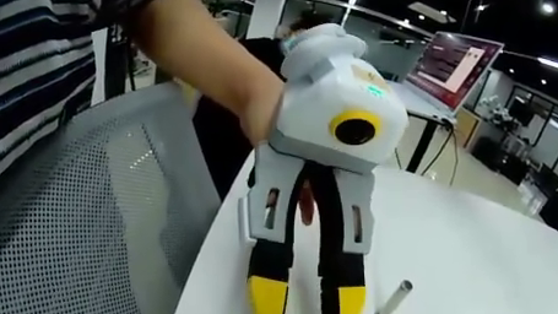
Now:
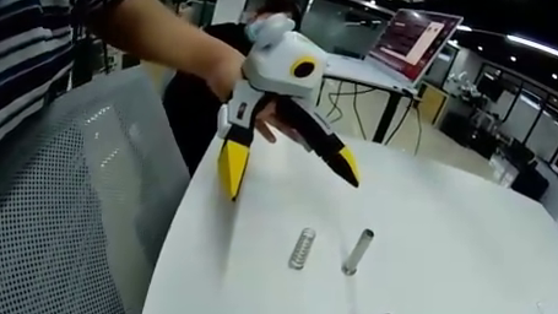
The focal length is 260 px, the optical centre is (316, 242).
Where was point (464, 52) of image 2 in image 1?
[496, 74]
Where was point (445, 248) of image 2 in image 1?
[475, 288]
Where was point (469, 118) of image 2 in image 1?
[500, 142]
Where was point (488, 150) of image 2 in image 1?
[518, 175]
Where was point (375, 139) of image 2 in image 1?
[410, 167]
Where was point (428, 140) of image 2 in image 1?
[463, 169]
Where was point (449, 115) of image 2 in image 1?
[481, 140]
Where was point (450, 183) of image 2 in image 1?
[483, 216]
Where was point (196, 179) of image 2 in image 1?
[227, 200]
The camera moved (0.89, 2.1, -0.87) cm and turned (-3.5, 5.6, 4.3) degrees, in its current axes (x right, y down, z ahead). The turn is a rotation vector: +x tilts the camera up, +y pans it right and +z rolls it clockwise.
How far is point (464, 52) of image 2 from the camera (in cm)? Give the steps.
Match in image 1: (496, 74)
Lens distortion: too large to triangulate
Depth ≈ 372.7 cm
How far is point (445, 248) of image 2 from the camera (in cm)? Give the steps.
Match in image 1: (475, 288)
Lens distortion: too large to triangulate
Depth ≈ 36.3 cm
